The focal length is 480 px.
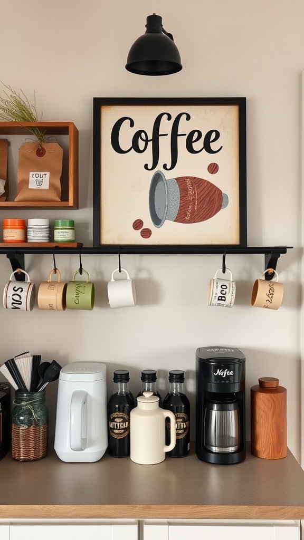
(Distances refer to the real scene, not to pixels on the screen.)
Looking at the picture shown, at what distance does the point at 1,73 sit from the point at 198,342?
3.97 ft

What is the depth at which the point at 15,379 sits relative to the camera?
1.61 meters

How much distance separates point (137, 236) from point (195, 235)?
0.67ft

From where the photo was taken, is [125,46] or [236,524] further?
[125,46]

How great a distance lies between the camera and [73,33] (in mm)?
1743

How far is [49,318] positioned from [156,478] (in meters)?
0.68

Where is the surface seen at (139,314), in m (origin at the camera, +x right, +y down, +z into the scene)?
(-0.05, 0.16, 1.77)

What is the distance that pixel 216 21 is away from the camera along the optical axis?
5.67 ft

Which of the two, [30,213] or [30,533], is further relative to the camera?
[30,213]

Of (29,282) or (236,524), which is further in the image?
(29,282)

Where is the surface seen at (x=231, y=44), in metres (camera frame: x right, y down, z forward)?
(0.29, -0.81, 1.74)

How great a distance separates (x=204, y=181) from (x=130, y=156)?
0.91 feet

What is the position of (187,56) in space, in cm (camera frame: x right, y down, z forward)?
(13, -77, 174)

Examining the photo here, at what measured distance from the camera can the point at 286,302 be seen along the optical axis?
176 cm

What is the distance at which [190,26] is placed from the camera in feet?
5.67

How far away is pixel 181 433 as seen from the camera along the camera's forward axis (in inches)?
62.8

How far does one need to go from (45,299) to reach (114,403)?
0.42 metres

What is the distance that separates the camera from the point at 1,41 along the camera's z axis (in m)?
1.75

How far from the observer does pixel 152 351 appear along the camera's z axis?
1769mm

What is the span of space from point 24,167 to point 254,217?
2.72 ft

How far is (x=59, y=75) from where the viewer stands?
5.74 ft
